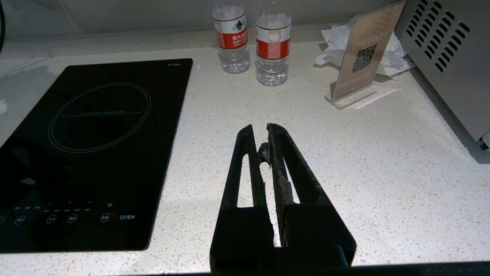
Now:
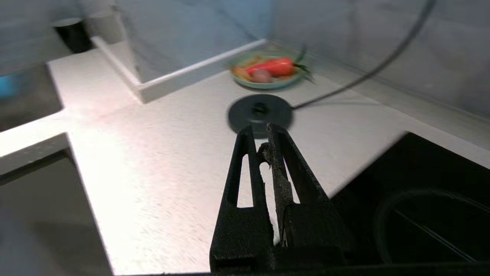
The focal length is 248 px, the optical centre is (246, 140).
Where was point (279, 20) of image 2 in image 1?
out of view
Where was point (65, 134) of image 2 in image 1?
out of view
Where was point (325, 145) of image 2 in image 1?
[209, 112]
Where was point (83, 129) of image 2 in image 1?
out of view
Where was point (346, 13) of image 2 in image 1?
out of view
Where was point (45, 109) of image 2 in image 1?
out of view
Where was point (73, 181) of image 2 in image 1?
out of view
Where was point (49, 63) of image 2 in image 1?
out of view
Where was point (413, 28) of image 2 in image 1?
out of view
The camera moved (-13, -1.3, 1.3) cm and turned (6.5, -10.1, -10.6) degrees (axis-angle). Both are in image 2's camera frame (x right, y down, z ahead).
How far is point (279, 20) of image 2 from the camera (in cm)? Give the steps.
Same point in image 1: out of view, so can't triangulate
Estimated depth ~ 69.3 cm
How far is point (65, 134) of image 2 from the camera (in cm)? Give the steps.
Same point in image 1: out of view, so can't triangulate
Estimated depth ~ 54.7 cm
